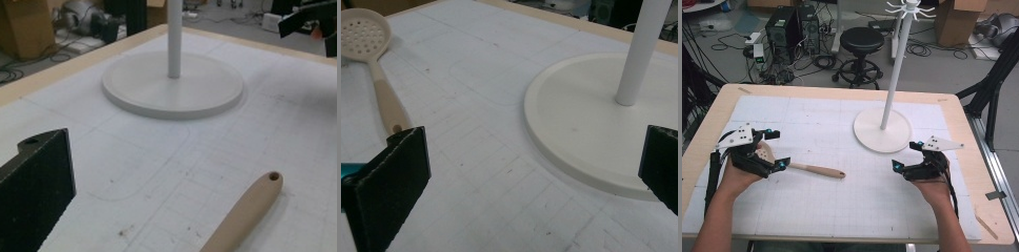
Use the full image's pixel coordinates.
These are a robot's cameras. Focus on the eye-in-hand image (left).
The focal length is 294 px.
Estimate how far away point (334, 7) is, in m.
0.366
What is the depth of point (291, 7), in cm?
289.7
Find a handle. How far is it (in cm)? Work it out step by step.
Pixel: (235, 227)
Endpoints: (220, 224), (241, 242)
Size in the image = √((241 − 220)² + (242 − 224)²) = 28 px
Real size ≈ 2.0 cm
Depth = focal length × real size ÷ size in the image = 294 × 2.0 ÷ 28 = 21.0 cm
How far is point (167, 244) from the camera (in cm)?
21.9
